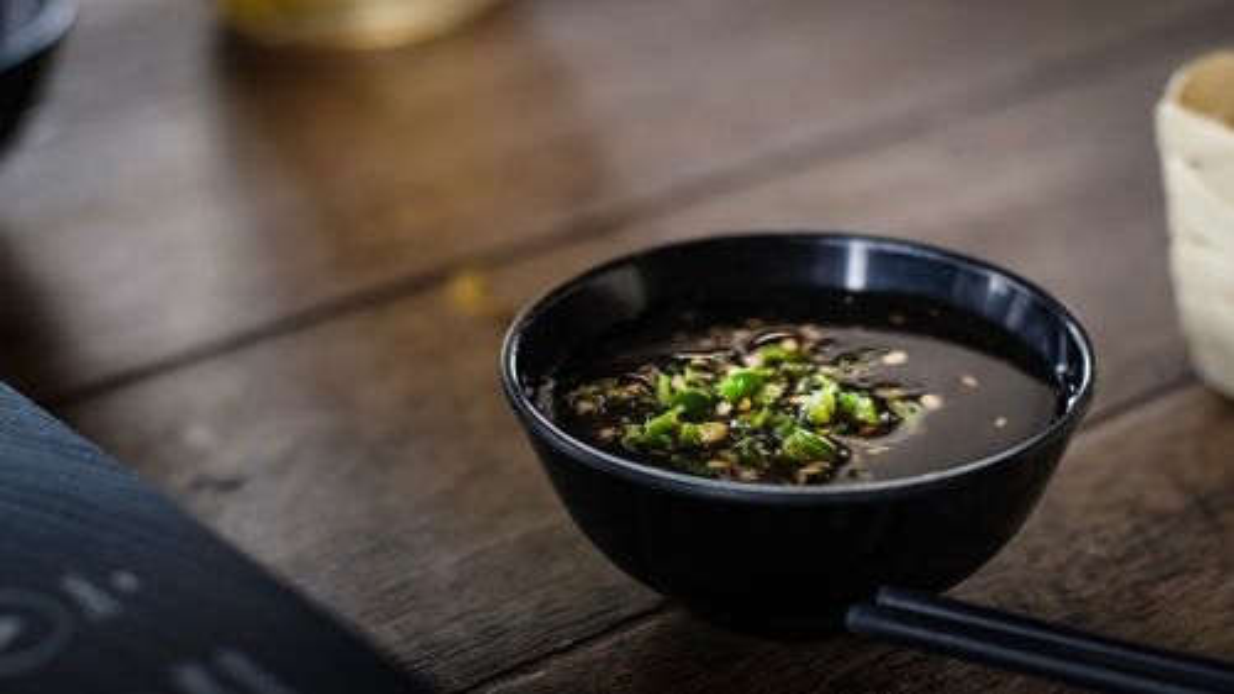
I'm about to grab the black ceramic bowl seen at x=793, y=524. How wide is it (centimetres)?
10.4 cm
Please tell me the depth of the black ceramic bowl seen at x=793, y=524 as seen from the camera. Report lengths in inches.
22.1 in
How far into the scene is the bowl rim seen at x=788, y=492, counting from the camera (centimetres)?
55.5 cm
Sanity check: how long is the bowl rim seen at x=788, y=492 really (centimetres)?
11.5 cm
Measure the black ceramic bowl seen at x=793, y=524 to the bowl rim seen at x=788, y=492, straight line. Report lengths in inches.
0.3 in
